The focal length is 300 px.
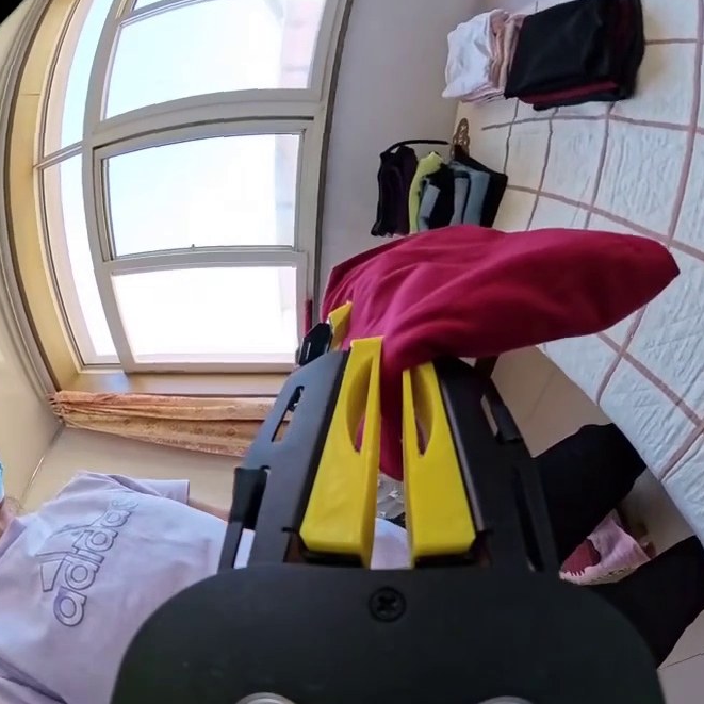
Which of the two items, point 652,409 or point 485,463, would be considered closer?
point 485,463

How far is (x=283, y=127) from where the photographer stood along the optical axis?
110.7 centimetres

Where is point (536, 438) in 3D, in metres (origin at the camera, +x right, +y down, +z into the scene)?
(0.915, 0.422, 1.253)

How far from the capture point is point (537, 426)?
4.098ft

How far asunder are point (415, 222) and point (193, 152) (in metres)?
1.18

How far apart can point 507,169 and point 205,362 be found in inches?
68.13

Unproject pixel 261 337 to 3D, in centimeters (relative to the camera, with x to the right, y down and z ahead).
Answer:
(-52.5, -9.0, 169.7)

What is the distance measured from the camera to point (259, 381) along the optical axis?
1.69 m

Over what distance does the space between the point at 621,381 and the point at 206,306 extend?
179.2 centimetres

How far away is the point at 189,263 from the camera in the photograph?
56.05 inches

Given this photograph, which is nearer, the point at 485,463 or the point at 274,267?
the point at 485,463

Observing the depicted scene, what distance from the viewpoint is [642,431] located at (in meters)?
0.29

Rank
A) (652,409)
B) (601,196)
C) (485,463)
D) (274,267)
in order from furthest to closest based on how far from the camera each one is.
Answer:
1. (274,267)
2. (601,196)
3. (652,409)
4. (485,463)

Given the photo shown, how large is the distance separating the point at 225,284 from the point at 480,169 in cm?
132.3

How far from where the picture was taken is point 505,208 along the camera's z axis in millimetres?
671

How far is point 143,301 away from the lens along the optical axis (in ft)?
5.04

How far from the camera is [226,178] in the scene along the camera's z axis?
125.3 centimetres

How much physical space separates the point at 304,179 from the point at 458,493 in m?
1.40

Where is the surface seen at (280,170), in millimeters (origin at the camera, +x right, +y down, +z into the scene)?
(-352, -838, 1248)

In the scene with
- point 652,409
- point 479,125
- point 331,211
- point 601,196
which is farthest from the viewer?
point 331,211

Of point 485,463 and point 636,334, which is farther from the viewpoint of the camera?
point 636,334

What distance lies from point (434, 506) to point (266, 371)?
69.24 inches

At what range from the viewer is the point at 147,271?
1.41m
